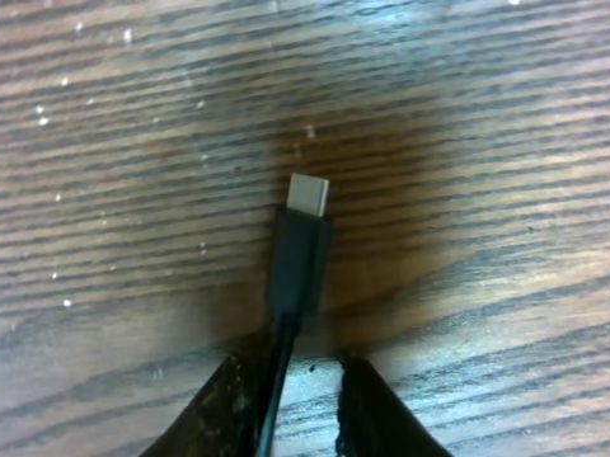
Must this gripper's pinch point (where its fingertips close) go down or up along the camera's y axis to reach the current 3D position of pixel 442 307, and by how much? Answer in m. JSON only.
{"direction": "up", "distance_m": 0.017}

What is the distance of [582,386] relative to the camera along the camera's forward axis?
94 millimetres

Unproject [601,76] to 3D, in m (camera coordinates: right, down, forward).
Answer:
(0.055, -0.028, 0.075)

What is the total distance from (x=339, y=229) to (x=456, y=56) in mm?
40

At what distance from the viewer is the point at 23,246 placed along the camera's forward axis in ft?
0.30

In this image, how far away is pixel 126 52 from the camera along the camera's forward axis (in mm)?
79

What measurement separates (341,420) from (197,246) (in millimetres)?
54

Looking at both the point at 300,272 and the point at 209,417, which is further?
the point at 300,272

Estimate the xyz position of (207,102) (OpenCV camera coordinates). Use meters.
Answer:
(-0.019, -0.025, 0.081)

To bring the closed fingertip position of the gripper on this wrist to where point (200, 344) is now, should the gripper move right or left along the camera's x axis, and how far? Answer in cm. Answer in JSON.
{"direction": "left", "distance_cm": 2.5}

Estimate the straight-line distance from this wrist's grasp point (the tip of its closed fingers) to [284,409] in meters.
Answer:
0.01

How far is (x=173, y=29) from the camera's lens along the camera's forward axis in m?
0.08

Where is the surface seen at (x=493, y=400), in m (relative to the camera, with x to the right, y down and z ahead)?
(0.045, 0.041, 0.097)

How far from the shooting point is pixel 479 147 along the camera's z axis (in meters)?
0.08

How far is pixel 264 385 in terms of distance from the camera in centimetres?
9.3

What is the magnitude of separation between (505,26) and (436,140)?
2.3cm

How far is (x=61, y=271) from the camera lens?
0.306 ft

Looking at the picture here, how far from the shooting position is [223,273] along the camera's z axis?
9.1 centimetres

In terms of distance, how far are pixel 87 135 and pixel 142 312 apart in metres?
0.04

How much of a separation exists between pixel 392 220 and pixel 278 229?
24 millimetres

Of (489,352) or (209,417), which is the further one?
(489,352)

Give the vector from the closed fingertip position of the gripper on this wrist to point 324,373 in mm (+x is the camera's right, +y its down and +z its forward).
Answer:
(4, 0, 2)

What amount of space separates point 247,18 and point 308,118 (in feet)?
0.07

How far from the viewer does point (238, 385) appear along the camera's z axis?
0.07m
